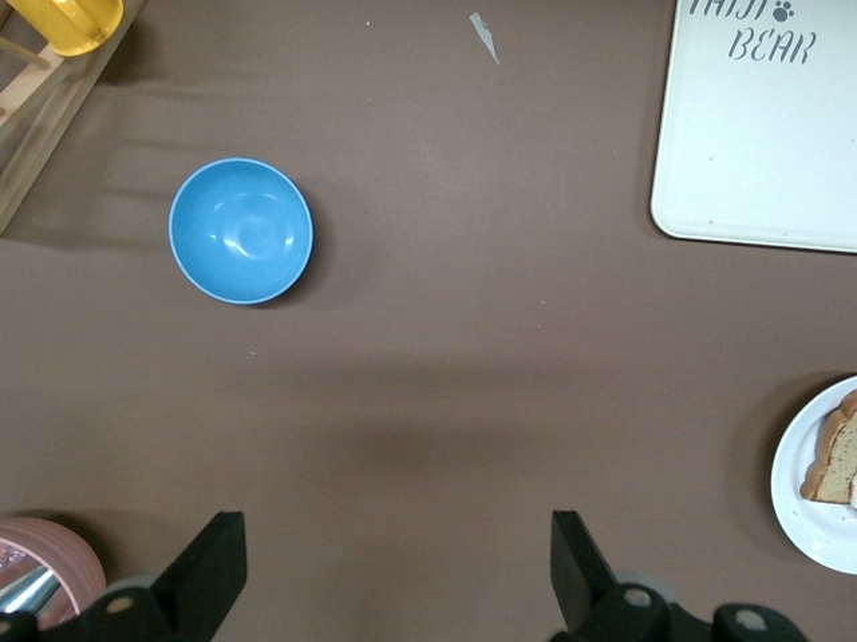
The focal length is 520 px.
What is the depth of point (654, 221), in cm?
53.2
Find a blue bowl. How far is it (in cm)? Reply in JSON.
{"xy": [239, 217], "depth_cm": 52.5}
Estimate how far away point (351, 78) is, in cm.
51.7
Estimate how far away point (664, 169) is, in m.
0.525
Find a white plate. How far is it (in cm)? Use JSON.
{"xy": [822, 528], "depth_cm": 55.0}
